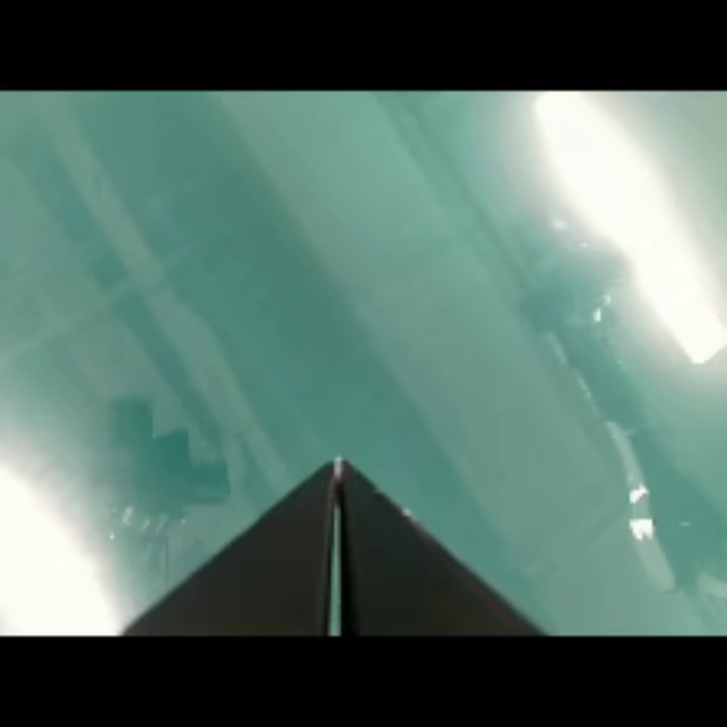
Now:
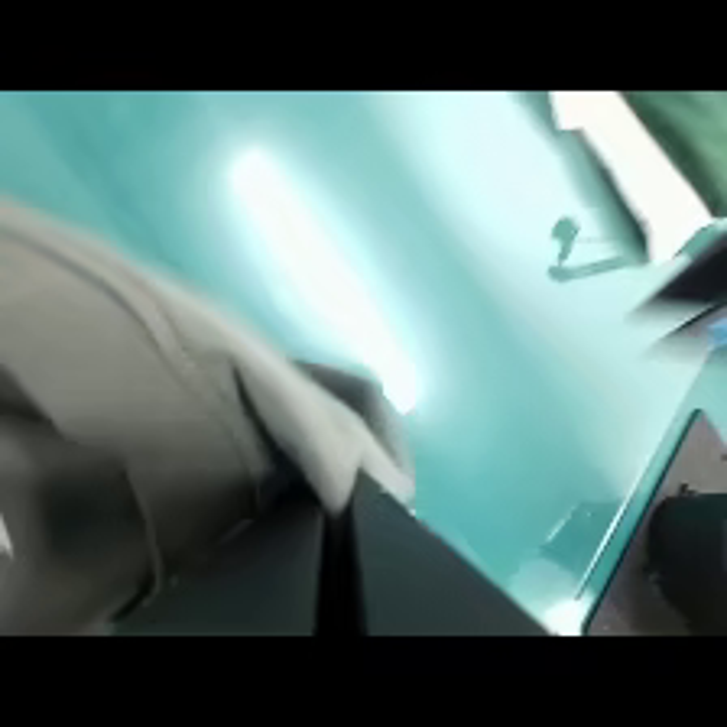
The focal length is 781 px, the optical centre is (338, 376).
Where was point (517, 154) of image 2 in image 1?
out of view
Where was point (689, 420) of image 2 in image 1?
out of view
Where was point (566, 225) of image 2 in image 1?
out of view
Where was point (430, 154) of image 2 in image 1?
out of view
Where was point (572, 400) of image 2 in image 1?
out of view
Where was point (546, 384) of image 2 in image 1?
out of view
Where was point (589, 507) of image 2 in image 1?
out of view
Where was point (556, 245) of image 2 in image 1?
out of view
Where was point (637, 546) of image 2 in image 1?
out of view
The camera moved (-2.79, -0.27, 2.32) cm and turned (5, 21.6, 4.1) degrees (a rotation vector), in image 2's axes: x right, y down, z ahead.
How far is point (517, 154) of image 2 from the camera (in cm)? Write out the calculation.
Same point in image 1: out of view, so can't triangulate
Estimated depth ≈ 72.0 cm
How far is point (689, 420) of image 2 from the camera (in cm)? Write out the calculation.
Same point in image 1: out of view, so can't triangulate
Estimated depth ≈ 77.7 cm
